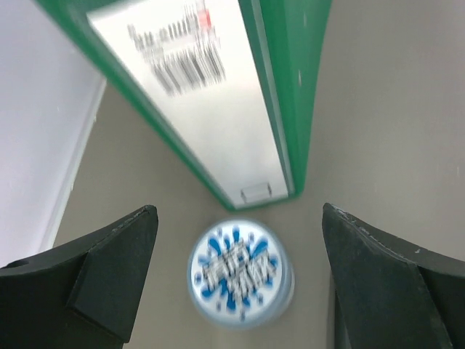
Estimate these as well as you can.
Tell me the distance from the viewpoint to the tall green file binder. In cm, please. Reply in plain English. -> 11.5 centimeters.
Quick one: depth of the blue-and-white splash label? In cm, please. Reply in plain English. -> Estimated at 17.4 centimeters.
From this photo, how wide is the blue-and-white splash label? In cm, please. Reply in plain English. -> Somewhere near 5.9 centimeters.
